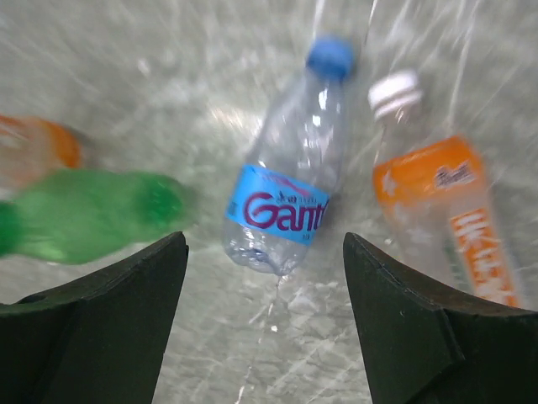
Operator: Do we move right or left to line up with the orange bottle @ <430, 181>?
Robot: It's right for the orange bottle @ <430, 181>.
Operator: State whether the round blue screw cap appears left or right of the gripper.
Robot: Right.
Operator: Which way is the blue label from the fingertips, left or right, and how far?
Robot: Should be 0.3 centimeters to the right.
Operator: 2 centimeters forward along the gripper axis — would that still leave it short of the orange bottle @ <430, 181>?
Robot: Yes.
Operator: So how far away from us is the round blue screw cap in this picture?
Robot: 22.3 centimeters from the camera.
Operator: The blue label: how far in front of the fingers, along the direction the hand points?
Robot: 4.8 centimeters more.
